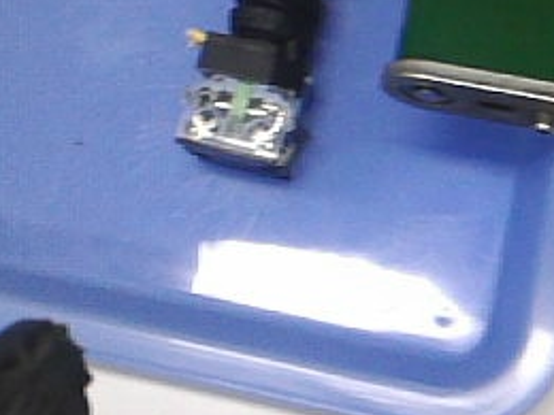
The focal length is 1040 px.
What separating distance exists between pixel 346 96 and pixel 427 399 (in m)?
0.108

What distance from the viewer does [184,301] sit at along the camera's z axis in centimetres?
34.8

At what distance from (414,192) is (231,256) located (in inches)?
2.49

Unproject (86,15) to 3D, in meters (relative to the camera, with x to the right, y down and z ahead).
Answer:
(-0.066, -0.068, 0.378)

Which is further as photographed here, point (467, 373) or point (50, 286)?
point (50, 286)

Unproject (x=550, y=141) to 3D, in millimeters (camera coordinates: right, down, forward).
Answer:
(83, -20, 312)

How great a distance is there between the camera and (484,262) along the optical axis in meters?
0.332

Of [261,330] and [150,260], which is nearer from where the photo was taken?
[261,330]

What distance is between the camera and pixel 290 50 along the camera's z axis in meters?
0.333

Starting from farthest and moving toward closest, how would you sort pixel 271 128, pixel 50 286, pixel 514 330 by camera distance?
pixel 50 286
pixel 271 128
pixel 514 330

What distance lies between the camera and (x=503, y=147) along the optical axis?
339 millimetres

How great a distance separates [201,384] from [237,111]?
8.6cm

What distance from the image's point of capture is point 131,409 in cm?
34.2

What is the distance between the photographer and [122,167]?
36.2cm

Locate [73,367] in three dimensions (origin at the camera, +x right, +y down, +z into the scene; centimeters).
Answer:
(-2.0, 1.6, 11.0)

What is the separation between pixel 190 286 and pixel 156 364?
36 millimetres

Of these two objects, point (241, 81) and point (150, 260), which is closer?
point (241, 81)

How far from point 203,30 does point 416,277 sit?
115 mm

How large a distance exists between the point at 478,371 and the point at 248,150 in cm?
9.7

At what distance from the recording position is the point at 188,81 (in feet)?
1.195

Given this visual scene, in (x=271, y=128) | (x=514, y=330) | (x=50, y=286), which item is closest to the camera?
(x=514, y=330)

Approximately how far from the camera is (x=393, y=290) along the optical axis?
33.6cm

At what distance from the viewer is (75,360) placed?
0.110 meters
